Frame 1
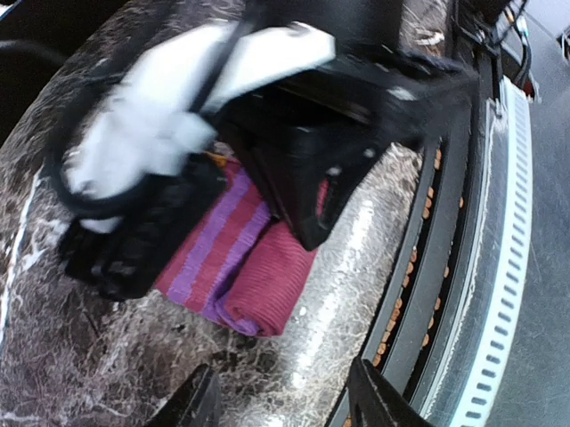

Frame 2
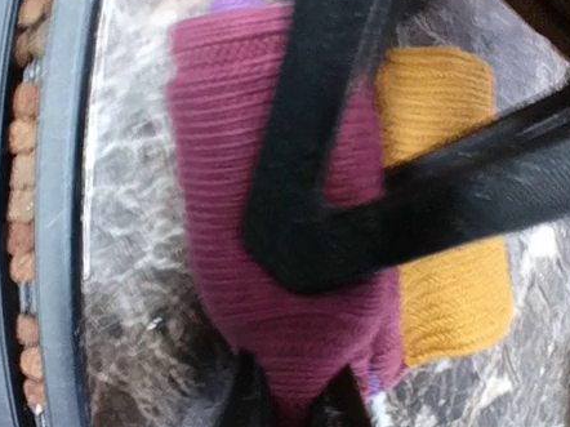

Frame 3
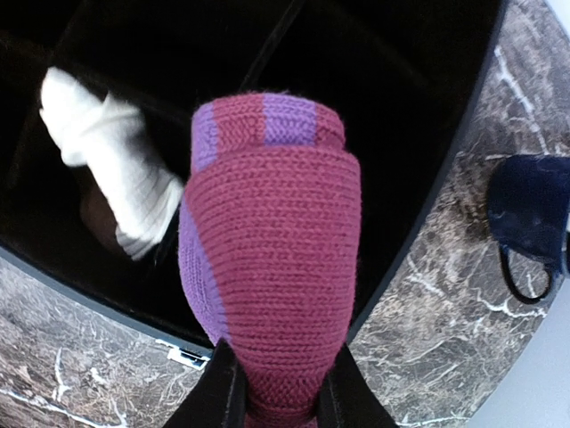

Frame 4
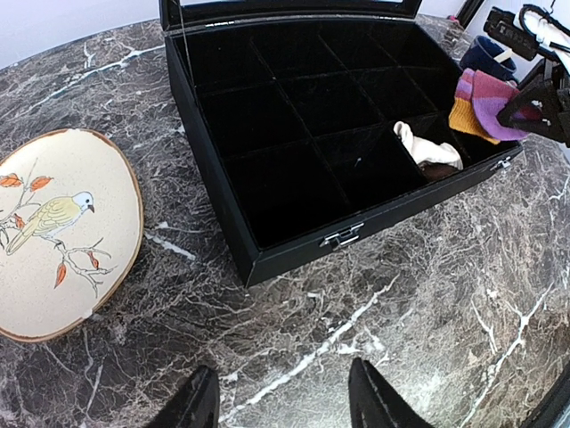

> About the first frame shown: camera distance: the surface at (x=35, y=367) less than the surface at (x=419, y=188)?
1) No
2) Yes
2
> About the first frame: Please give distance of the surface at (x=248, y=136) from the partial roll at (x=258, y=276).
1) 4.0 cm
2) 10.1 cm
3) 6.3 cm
3
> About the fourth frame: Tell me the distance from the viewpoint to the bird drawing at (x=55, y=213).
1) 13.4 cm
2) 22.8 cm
2
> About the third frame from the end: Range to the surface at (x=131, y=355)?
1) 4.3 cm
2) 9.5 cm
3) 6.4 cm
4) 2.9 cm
2
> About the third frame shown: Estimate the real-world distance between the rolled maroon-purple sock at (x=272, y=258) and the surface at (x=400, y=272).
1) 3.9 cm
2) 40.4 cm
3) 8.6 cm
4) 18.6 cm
4
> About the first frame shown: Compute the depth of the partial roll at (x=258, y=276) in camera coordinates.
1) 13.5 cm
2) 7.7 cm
1
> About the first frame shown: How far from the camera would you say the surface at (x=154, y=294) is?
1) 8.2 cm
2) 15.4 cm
2
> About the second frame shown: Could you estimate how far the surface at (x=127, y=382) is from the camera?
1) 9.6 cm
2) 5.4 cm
1
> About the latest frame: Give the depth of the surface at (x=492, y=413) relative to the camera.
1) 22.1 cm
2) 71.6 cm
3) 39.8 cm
1
